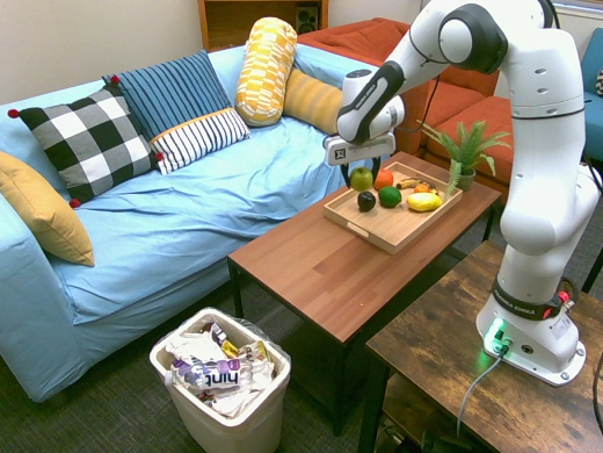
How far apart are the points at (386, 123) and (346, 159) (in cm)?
20.9
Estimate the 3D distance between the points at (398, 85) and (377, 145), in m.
0.346
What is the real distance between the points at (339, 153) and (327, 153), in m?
0.033
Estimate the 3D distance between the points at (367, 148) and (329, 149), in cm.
10.7
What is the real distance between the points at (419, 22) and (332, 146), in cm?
44.2
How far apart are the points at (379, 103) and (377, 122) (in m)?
0.094
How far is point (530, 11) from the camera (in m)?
0.749
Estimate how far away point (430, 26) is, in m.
0.851
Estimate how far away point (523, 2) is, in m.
0.746
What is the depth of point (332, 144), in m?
1.241
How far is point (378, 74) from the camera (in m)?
0.962
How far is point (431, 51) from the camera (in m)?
0.880
